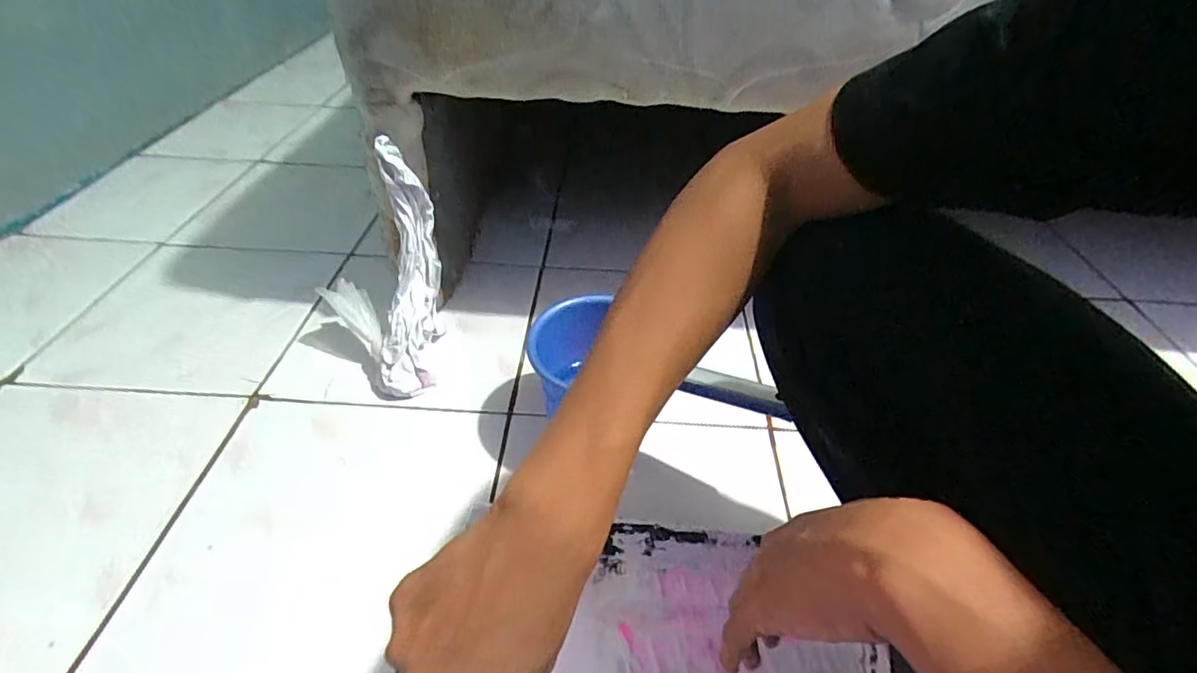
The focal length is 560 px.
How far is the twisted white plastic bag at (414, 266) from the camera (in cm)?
66.5
